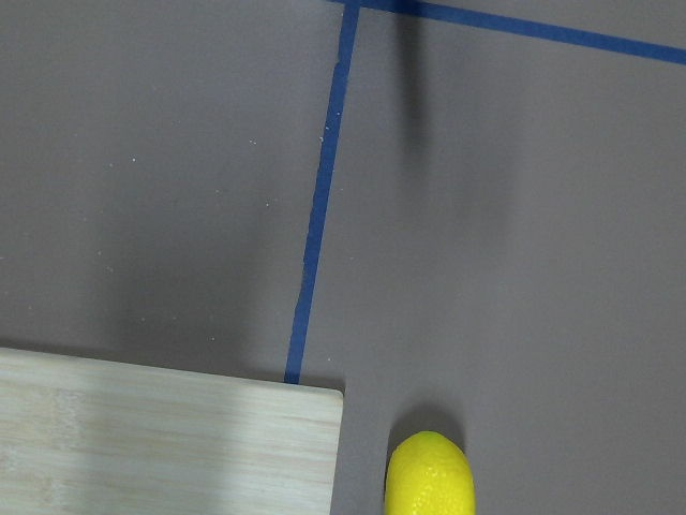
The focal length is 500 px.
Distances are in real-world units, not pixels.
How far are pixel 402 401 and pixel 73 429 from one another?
211 millimetres

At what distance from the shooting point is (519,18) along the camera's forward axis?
33.3 centimetres

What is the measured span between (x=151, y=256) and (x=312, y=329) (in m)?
0.117

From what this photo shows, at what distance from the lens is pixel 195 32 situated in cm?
32.6

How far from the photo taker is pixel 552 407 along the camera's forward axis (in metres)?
0.335

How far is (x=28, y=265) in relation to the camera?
0.325m

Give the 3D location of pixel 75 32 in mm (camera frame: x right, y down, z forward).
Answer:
(-176, -146, 324)

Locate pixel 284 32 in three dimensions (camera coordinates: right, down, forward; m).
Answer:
(-0.040, -0.148, 0.328)

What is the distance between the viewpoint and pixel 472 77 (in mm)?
332

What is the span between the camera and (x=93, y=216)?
12.83 inches

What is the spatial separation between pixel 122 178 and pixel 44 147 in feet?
0.180

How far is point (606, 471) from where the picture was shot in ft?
1.102

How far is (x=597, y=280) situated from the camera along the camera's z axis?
1.100 feet

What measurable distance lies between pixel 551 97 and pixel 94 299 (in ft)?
1.091

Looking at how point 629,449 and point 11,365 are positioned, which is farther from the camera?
point 629,449

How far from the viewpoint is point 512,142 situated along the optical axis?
333 millimetres

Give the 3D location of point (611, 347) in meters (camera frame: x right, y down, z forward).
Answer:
(0.181, 0.062, 0.336)

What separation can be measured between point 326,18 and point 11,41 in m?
0.207

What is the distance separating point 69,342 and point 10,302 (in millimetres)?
47
